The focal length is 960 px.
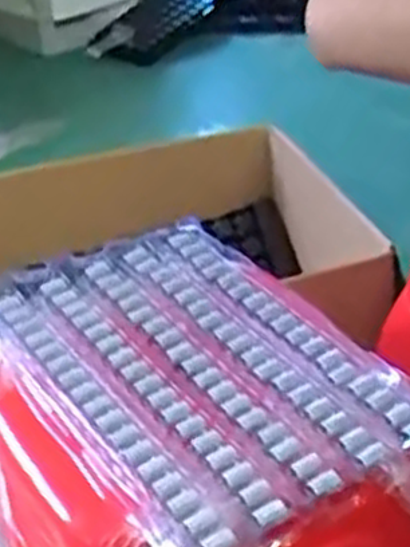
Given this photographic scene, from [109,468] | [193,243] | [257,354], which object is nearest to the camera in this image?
[109,468]

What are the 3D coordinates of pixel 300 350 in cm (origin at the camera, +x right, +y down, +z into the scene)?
(7.6, 6.2, 76.2)

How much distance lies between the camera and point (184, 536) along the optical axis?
0.615 m

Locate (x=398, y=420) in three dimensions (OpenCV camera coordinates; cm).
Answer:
(14.1, 10.6, 68.5)

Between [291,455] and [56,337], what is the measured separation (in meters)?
0.234

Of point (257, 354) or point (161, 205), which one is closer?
point (257, 354)

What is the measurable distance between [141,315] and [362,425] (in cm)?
22.5

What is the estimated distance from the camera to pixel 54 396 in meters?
0.740

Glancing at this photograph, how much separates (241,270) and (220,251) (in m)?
0.032

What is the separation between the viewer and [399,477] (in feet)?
2.211

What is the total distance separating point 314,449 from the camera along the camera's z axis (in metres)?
0.665

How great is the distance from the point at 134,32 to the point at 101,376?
2.285m

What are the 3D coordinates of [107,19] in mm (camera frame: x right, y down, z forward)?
(-277, -726, 2870)

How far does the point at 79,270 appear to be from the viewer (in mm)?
870

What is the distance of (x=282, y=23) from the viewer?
287.4cm

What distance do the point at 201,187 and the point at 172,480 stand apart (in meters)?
0.981

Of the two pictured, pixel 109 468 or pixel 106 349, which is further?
pixel 106 349

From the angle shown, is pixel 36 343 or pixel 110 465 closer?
pixel 110 465

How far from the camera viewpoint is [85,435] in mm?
702

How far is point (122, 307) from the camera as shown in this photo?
2.709ft

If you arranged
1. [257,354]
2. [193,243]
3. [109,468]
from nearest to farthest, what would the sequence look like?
[109,468] < [257,354] < [193,243]

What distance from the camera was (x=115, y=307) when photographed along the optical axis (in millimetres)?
820

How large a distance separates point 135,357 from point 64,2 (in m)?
2.241
